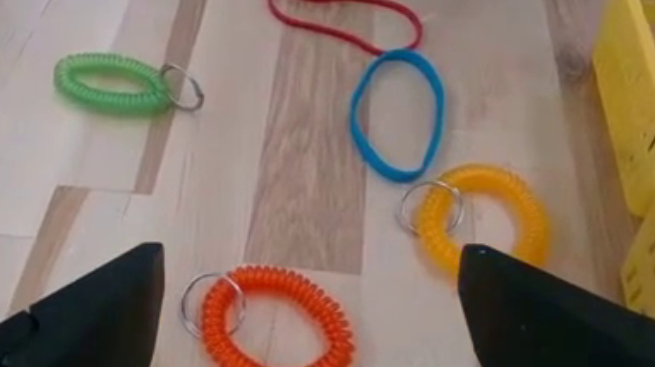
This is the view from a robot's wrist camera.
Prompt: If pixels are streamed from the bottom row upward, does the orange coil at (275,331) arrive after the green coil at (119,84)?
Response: No

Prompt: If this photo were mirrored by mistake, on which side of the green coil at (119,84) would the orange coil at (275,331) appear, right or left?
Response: Left

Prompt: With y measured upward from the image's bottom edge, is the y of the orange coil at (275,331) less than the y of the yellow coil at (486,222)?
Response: Yes

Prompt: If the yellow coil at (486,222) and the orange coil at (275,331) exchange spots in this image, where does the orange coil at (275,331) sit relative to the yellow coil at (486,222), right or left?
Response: Right

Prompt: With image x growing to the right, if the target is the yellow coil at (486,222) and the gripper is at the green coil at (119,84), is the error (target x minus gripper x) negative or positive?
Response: Positive

